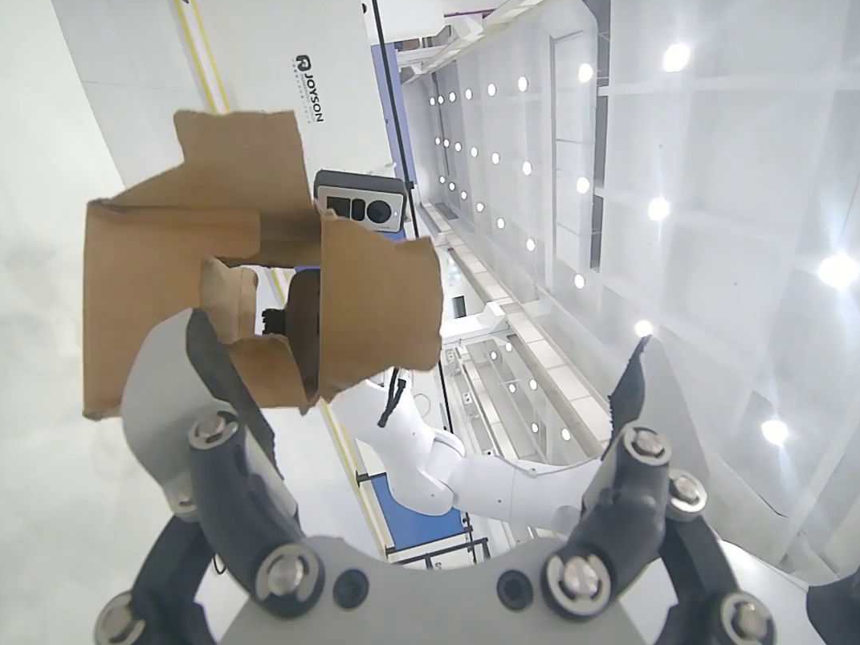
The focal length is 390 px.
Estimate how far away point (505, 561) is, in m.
0.06
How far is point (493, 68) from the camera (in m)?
6.86
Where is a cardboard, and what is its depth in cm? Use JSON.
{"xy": [166, 245], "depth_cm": 13.7}
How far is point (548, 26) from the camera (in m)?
5.46
